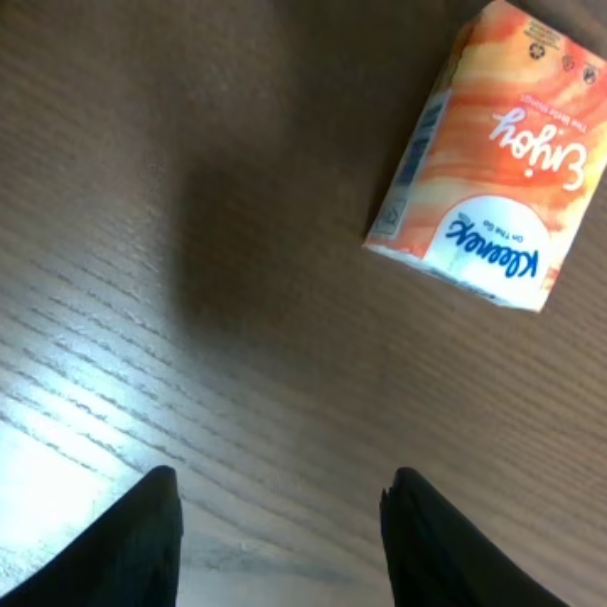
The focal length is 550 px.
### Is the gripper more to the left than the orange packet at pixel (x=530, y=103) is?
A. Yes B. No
A

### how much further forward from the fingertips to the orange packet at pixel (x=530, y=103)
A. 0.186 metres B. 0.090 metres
B

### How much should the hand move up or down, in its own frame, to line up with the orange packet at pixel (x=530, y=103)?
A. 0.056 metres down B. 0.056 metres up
B

